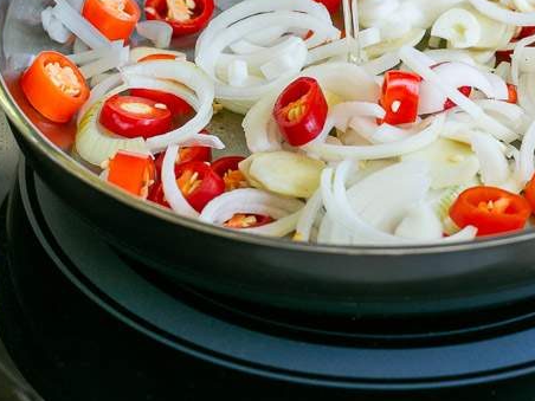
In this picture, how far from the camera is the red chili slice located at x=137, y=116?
29.7 in
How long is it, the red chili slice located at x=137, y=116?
1.1 in
